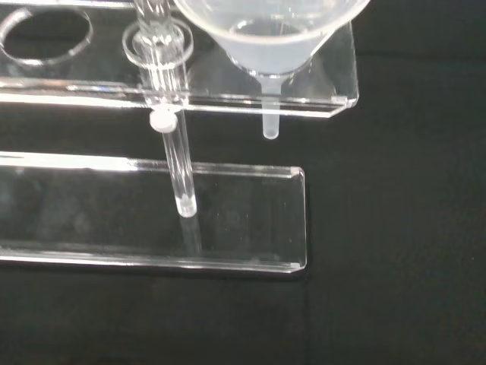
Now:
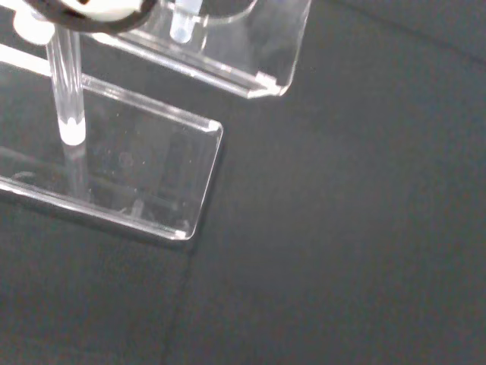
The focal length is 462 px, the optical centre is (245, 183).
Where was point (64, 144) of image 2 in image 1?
[181, 217]
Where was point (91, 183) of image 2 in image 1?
[209, 243]
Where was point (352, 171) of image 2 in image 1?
[431, 176]
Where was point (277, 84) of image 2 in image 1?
[348, 99]
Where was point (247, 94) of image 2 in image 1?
[328, 114]
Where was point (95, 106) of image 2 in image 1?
[197, 182]
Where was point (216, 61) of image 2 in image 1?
[297, 98]
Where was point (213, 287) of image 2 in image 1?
[337, 306]
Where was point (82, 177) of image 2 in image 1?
[202, 240]
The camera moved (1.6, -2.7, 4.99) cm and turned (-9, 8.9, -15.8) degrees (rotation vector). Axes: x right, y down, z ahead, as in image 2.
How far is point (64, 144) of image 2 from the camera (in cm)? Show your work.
Match in image 1: (181, 217)
Lens distortion: small
With the camera's turn undone = (181, 217) rotated by (9, -8.9, 15.8) degrees = (109, 115)
Disparity in x = 109 - 64 = 45 px
Pixels from centre = 109 - 245 = -136 px
Depth = (focal length * move right - pixels from centre * move ahead) / disparity = (462 * 1.6 - (-136) * 4.99) / 45 = (739.2 - (-678.64)) / 45 = 1417.84 / 45 = 31.5 cm
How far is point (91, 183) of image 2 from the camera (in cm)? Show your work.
Match in image 1: (209, 243)
Lens distortion: small
With the camera's turn undone = (209, 243) rotated by (9, -8.9, 15.8) degrees = (131, 149)
Disparity in x = 131 - 91 = 40 px
Pixels from centre = 131 - 245 = -114 px
Depth = (focal length * move right - pixels from centre * move ahead) / disparity = (462 * 1.6 - (-114) * 4.99) / 40 = (739.2 - (-568.86)) / 40 = 1308.06 / 40 = 32.7 cm
